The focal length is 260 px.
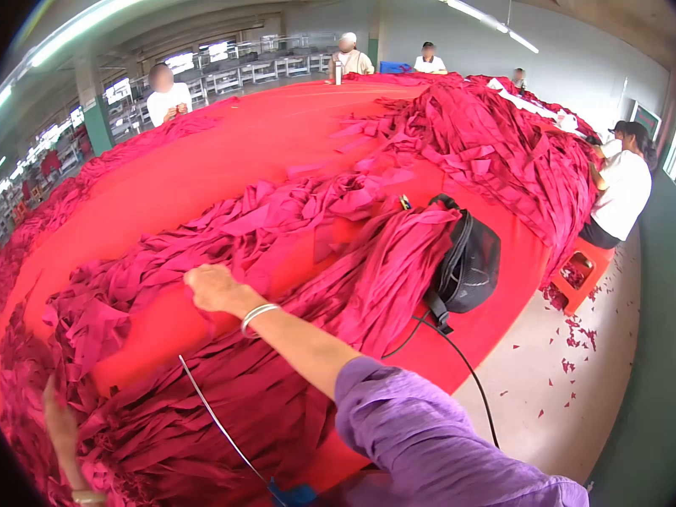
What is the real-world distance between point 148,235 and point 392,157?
0.826 meters

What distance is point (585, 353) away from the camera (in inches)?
37.87

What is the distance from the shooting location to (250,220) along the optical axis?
1.927 ft

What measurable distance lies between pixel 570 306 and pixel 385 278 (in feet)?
5.499

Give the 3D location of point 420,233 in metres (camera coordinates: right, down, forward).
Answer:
(0.173, -0.042, 0.525)

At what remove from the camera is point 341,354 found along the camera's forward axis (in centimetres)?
26.5

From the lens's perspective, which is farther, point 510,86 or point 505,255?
point 510,86

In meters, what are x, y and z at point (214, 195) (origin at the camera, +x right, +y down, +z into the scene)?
(-0.347, -0.160, 0.654)

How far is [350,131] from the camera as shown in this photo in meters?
1.060

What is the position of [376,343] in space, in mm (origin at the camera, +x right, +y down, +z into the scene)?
(62, 150, 414)

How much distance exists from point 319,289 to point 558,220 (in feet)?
2.531

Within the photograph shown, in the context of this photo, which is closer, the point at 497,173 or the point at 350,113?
the point at 497,173

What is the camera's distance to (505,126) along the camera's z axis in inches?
29.53

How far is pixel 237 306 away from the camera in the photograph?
323 millimetres

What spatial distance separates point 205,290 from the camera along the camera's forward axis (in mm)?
332

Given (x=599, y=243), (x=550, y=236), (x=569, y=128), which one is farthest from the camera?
(x=569, y=128)

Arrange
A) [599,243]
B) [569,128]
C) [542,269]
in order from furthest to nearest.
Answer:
[569,128], [599,243], [542,269]

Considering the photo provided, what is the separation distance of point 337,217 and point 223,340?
0.400 m

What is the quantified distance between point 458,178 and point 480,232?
345mm

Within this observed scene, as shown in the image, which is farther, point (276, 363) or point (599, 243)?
point (599, 243)

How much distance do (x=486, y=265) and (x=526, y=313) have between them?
1114mm

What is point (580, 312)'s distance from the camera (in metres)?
1.166

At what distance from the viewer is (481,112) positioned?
795mm
